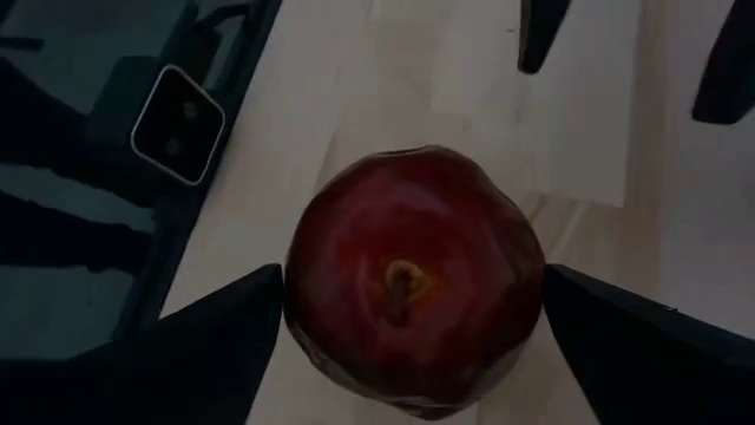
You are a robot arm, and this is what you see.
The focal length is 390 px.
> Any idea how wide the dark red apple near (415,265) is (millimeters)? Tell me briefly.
To fit around the dark red apple near (415,265), the fingers should spread 66 millimeters.
